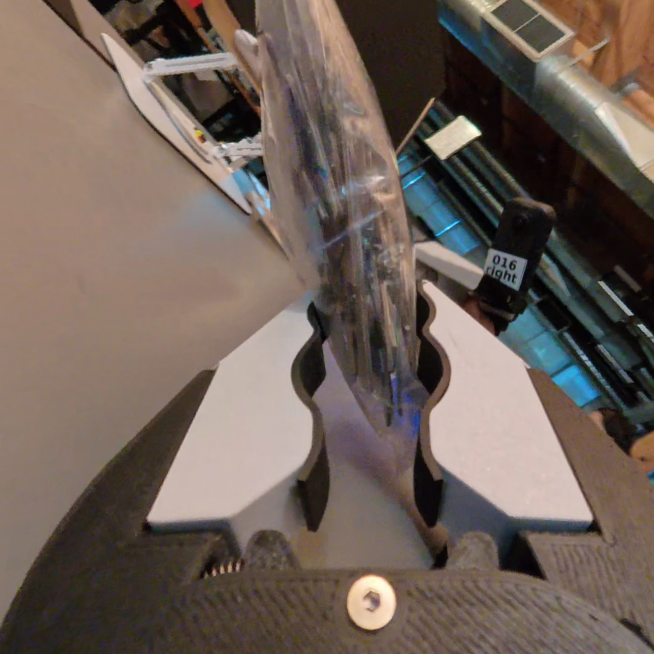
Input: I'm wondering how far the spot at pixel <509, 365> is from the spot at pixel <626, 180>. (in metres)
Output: roughly 3.395 m
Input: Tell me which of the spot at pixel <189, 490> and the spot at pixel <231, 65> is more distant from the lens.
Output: Probably the spot at pixel <231, 65>.
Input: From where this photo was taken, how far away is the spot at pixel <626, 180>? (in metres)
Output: Its depth is about 2.576 m.
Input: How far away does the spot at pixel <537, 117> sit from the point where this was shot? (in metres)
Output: Depth: 4.217 m.
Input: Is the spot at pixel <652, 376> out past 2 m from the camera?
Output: yes
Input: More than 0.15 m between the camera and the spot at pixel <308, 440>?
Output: no
